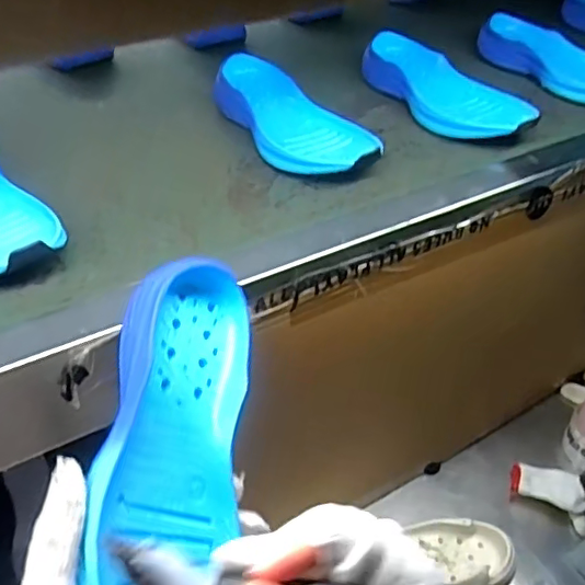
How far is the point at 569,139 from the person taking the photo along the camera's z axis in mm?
653

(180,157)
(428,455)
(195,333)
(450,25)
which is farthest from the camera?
(450,25)

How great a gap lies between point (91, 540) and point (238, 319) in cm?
15.8

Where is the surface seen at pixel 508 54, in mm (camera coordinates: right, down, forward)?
(277, -305, 796)

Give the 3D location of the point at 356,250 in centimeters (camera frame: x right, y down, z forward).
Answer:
(5.3, -3.5, 51.2)

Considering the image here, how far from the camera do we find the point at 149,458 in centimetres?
35.4

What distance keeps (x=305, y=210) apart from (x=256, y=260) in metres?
0.087

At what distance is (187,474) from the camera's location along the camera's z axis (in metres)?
0.367

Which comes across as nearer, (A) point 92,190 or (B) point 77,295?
(B) point 77,295

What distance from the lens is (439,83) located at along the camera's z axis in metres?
0.714

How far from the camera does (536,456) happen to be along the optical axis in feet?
2.889

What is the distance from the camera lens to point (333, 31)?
904 mm

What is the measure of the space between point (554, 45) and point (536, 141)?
20.3 centimetres

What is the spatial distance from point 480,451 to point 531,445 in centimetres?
8.4

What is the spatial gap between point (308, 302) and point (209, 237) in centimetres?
9.9

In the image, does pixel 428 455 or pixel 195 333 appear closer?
pixel 195 333

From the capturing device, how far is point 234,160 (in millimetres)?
615

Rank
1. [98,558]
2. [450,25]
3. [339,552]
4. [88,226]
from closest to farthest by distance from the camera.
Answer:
[339,552] < [98,558] < [88,226] < [450,25]

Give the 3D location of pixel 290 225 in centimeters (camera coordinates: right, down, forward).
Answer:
(-0.1, -5.8, 53.1)

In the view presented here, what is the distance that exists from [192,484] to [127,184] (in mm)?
313

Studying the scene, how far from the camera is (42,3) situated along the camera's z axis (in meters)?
0.204

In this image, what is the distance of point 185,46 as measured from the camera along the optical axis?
86.8 centimetres

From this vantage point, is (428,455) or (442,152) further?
(428,455)
